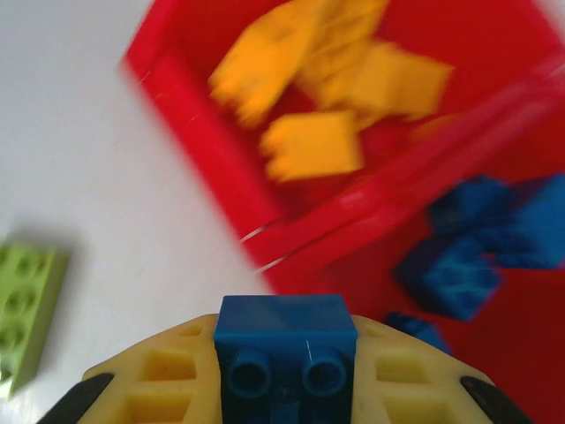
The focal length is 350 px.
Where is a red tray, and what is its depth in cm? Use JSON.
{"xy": [332, 234], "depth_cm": 13.6}
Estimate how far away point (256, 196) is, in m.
0.154
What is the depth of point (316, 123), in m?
0.176
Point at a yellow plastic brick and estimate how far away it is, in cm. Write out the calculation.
Pixel: (309, 145)
Edges: (262, 151), (356, 138)
Apparent span = √((356 - 262)² + (151 - 138)²) = 95 px
Real span ≈ 4.9 cm
Distance from the camera = focal length · real span / apparent span = 350 · 4.9 / 95 = 18.1 cm
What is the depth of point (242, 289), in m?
0.192
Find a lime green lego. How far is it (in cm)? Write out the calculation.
Pixel: (32, 271)
Edges: (33, 247), (33, 376)
Apparent span = 376 - 247 = 129 px
Real span ≈ 6.2 cm
Distance from the camera = focal length · real span / apparent span = 350 · 6.2 / 129 = 16.8 cm
